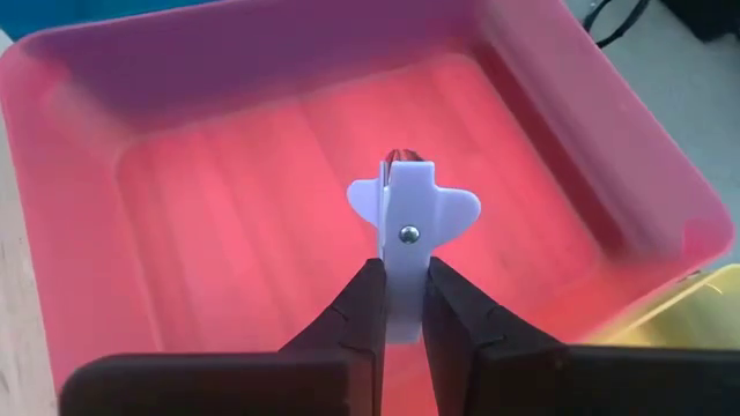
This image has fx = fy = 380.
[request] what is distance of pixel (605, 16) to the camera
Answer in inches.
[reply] 60.9
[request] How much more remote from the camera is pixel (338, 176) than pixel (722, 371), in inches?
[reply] 7.0
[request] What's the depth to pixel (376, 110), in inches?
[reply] 9.2
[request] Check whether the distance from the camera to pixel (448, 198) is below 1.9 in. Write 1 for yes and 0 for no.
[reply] 0
